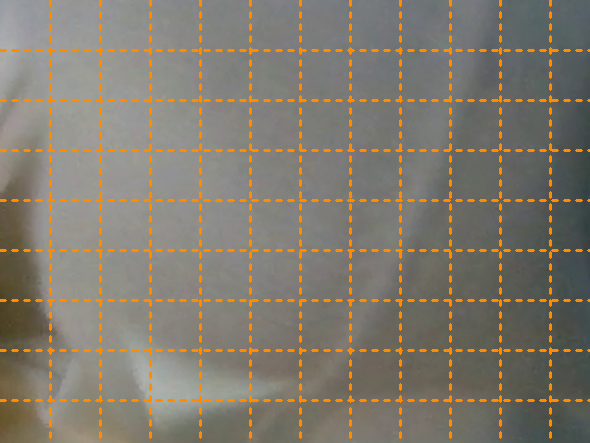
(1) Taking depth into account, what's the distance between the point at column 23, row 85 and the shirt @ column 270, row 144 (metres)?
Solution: 0.032
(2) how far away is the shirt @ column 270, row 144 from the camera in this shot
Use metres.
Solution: 0.073
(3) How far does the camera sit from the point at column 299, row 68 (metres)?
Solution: 0.074
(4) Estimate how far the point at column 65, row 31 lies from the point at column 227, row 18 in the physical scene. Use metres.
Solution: 0.019
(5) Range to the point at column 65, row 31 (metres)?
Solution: 0.080
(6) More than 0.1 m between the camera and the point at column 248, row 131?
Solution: no
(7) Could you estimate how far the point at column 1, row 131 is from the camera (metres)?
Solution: 0.090
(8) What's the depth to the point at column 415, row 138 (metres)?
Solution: 0.071
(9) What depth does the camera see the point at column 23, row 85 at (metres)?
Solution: 0.085
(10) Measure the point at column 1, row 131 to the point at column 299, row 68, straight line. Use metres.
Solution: 0.039
